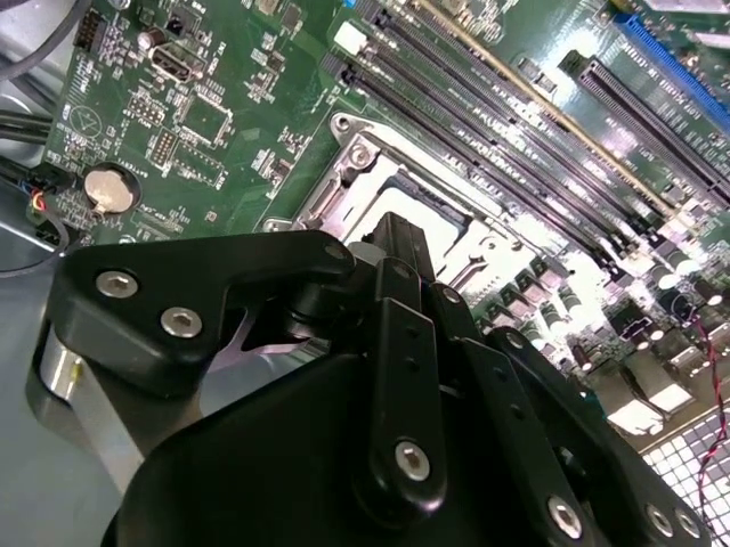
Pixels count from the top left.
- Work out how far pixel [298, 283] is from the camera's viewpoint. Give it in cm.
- About 10.6 centimeters
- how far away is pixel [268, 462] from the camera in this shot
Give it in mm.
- About 63 millimeters
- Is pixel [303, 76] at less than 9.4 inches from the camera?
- Yes
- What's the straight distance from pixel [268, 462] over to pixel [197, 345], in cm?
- About 2.2 centimeters
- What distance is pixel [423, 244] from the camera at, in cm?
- About 15.4 centimeters
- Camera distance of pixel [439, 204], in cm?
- About 19.2 centimeters
